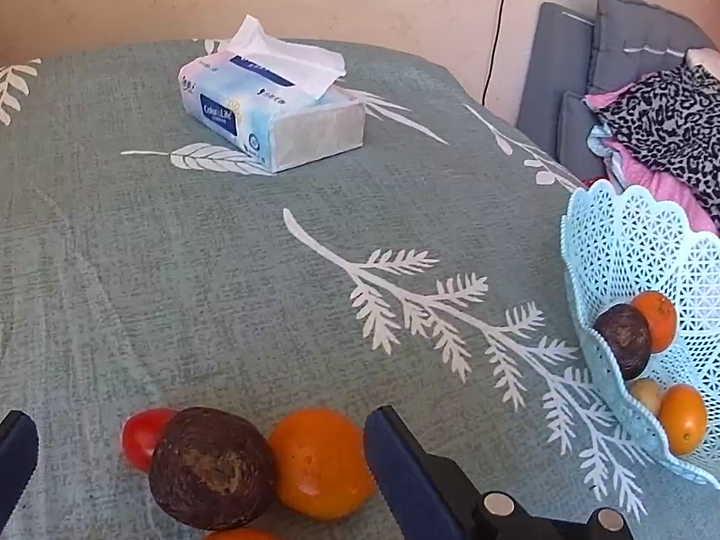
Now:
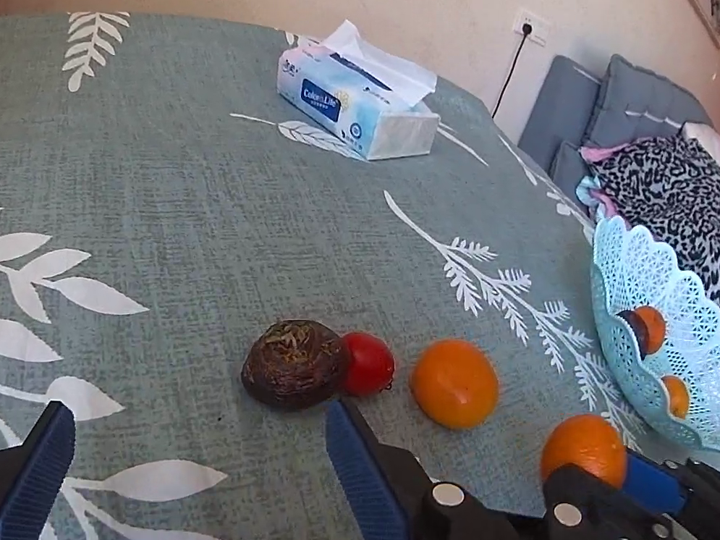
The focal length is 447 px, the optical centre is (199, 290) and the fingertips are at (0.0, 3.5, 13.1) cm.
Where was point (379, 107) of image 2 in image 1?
[270, 110]
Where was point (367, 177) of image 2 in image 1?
[264, 196]
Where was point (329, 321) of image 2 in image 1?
[168, 393]
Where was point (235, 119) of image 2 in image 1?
[124, 158]
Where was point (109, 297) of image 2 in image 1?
out of view
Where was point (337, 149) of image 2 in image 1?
[237, 167]
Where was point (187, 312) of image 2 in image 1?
[18, 397]
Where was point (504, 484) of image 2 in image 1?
out of view
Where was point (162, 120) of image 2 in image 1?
[45, 178]
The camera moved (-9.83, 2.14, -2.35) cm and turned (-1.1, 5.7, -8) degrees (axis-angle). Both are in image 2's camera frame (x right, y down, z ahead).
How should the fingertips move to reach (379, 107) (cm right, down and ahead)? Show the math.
In image 1: (270, 110)
Lens distortion: too large to triangulate
Depth by eye ≈ 29.2 cm
Right of the camera ≈ 13.3 cm
Down from the camera ≈ -13.6 cm
Offset = (right, down, depth) - fingertips = (13.3, -13.6, 29.2) - (0.0, 3.5, 13.1) = (13.3, -17.1, 16.1) cm
Between the fingers? no
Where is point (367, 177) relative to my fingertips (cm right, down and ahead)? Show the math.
In image 1: (264, 196)
Lens distortion: too large to triangulate
Depth by eye ≈ 29.6 cm
Right of the camera ≈ 12.0 cm
Down from the camera ≈ -8.1 cm
Offset = (right, down, depth) - fingertips = (12.0, -8.1, 29.6) - (0.0, 3.5, 13.1) = (12.0, -11.6, 16.5) cm
Between the fingers? no
